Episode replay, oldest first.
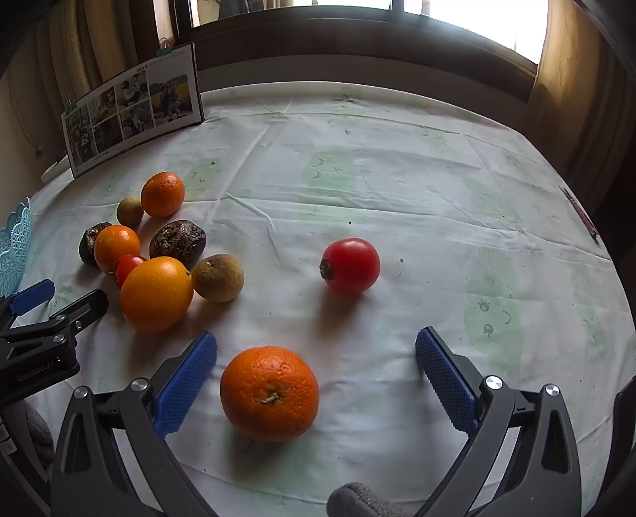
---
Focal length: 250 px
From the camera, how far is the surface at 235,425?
7.0 cm

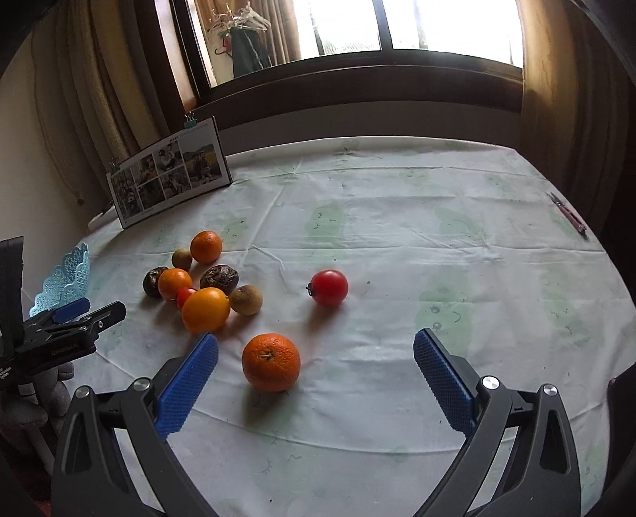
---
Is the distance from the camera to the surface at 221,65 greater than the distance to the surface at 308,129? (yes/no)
yes

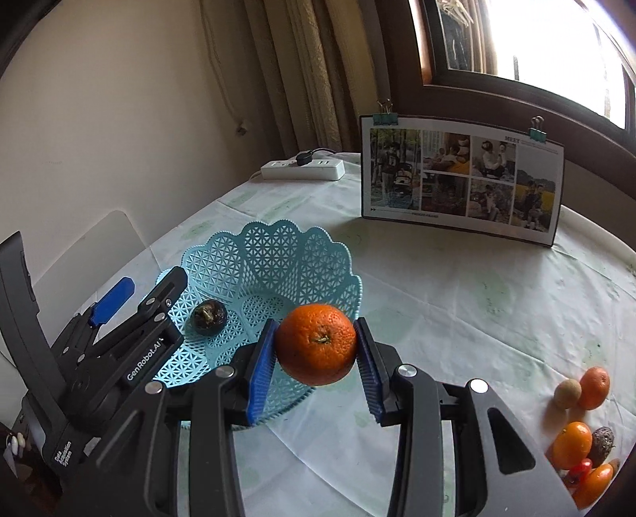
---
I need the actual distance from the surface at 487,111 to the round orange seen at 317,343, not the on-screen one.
71.8 cm

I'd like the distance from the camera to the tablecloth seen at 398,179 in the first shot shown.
18.8 cm

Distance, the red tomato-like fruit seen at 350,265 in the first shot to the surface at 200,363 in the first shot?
8.0 cm

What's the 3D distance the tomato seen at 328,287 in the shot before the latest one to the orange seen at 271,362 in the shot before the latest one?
7.0 cm

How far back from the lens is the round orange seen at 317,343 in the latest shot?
9.5 cm

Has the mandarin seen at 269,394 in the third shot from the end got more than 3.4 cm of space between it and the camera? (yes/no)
yes

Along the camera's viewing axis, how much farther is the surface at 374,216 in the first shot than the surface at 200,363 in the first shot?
7.1 cm

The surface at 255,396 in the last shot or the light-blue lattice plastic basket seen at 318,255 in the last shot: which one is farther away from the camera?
the light-blue lattice plastic basket seen at 318,255 in the last shot

